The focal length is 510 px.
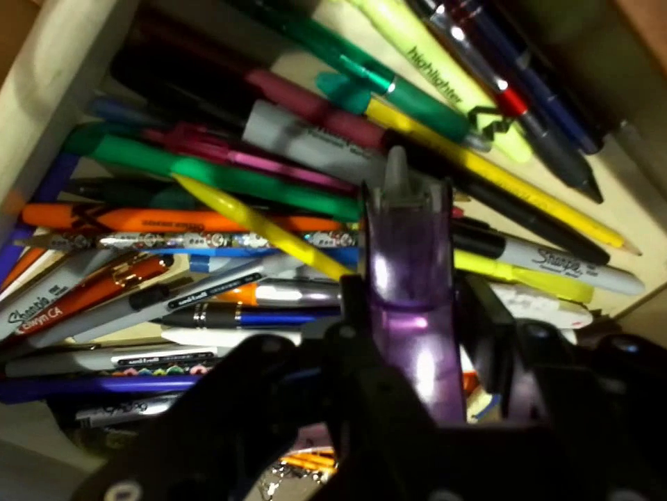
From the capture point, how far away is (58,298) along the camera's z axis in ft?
0.747

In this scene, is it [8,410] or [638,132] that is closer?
[638,132]

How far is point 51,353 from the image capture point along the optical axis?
265 mm

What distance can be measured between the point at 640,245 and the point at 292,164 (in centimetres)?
18.2

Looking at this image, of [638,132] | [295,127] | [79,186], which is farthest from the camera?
[79,186]

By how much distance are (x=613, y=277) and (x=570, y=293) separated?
2.2 centimetres

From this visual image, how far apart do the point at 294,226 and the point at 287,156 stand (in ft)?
0.117

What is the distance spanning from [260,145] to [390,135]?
0.167ft

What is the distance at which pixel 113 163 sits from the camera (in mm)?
201

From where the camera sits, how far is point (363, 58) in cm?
18.9

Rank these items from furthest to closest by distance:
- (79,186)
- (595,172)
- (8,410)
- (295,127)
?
(8,410), (595,172), (79,186), (295,127)

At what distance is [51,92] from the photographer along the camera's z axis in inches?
4.89

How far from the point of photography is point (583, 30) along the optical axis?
0.382 feet

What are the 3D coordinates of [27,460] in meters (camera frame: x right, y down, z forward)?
(-0.153, 0.105, 0.251)

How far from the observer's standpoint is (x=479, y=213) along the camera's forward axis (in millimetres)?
236

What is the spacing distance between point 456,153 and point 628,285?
12.4 centimetres

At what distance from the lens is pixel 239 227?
21.3 centimetres

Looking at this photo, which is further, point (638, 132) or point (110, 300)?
point (110, 300)

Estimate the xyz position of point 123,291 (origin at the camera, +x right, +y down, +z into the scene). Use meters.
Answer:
(-0.101, 0.020, 0.242)

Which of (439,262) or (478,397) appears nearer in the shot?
(439,262)

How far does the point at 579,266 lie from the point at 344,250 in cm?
11.8

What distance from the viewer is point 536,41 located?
0.192 meters

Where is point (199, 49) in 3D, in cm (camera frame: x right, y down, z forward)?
(-4.7, -7.0, 17.7)
